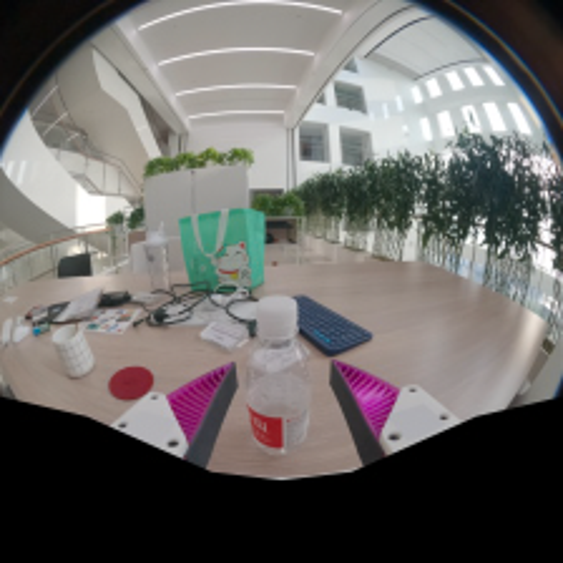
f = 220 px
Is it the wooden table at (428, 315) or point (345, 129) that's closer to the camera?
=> The wooden table at (428, 315) is the nearer one.
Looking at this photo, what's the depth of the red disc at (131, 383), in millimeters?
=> The camera is 261mm from the red disc at (131, 383).
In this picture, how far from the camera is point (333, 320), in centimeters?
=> The camera is 46.8cm from point (333, 320).
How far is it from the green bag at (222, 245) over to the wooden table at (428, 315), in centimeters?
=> 62.2cm or so.
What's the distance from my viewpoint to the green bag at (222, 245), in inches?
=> Estimated at 24.6in.
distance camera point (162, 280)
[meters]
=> 0.633m.
